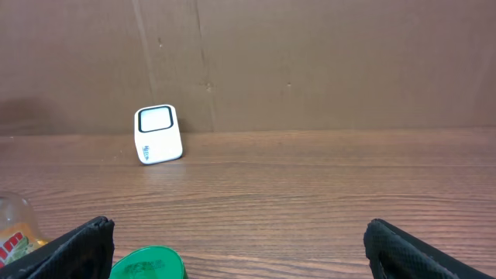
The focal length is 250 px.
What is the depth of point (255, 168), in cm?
48.1
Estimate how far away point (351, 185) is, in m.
0.413
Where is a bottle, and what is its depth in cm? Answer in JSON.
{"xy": [21, 237], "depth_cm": 22.7}
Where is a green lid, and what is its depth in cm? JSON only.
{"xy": [153, 263], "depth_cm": 20.7}
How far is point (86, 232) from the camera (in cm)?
7.9
